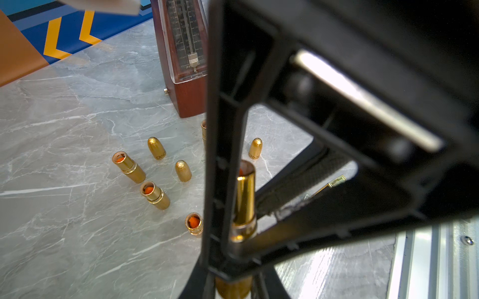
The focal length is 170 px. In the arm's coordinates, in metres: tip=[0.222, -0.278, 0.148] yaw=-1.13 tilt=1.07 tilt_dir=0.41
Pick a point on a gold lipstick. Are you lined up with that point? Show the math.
Gold lipstick: pixel (130, 168)
Going straight down, the gripper lands at: (234, 241)
Offset right in the image ≈ -0.130 m
Offset up in the image ≈ 0.088 m
Image right, in the arm's axes = (cos(yaw), sin(yaw)) = (cos(-1.13), sin(-1.13)) = (0.427, -0.904)
Image up, in the arm's axes = (-sin(yaw), cos(yaw)) = (0.904, 0.427)
Move = offset right × image right + offset up × image up = -0.130 × (0.427, -0.904) + 0.088 × (0.904, 0.427) = (0.024, 0.155) m
New position = tip + move = (0.222, -0.278) + (0.024, 0.155) = (0.246, -0.123) m
Length of the move = √(0.024² + 0.155²) = 0.157 m
Lined up (within 0.02 m)? 0.157 ≥ 0.02, so no
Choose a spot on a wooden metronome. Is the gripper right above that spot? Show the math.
Wooden metronome: pixel (178, 16)
Going straight down, the gripper lands at: (234, 241)
Offset right in the image ≈ -0.073 m
Offset up in the image ≈ 0.243 m
Image right, in the arm's axes = (cos(yaw), sin(yaw)) = (cos(-1.13), sin(-1.13)) = (0.427, -0.904)
Image up, in the arm's axes = (-sin(yaw), cos(yaw)) = (0.904, 0.427)
Move = offset right × image right + offset up × image up = -0.073 × (0.427, -0.904) + 0.243 × (0.904, 0.427) = (0.189, 0.170) m
New position = tip + move = (0.222, -0.278) + (0.189, 0.170) = (0.411, -0.108) m
Length of the move = √(0.189² + 0.170²) = 0.254 m
Lined up (within 0.02 m)? 0.254 ≥ 0.02, so no
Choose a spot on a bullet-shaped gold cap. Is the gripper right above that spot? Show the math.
Bullet-shaped gold cap: pixel (155, 145)
Going straight down, the gripper lands at: (234, 241)
Offset right in the image ≈ -0.111 m
Offset up in the image ≈ 0.128 m
Image right, in the arm's axes = (cos(yaw), sin(yaw)) = (cos(-1.13), sin(-1.13)) = (0.427, -0.904)
Image up, in the arm's axes = (-sin(yaw), cos(yaw)) = (0.904, 0.427)
Move = offset right × image right + offset up × image up = -0.111 × (0.427, -0.904) + 0.128 × (0.904, 0.427) = (0.068, 0.155) m
New position = tip + move = (0.222, -0.278) + (0.068, 0.155) = (0.290, -0.123) m
Length of the move = √(0.068² + 0.155²) = 0.169 m
Lined up (within 0.02 m)? 0.169 ≥ 0.02, so no
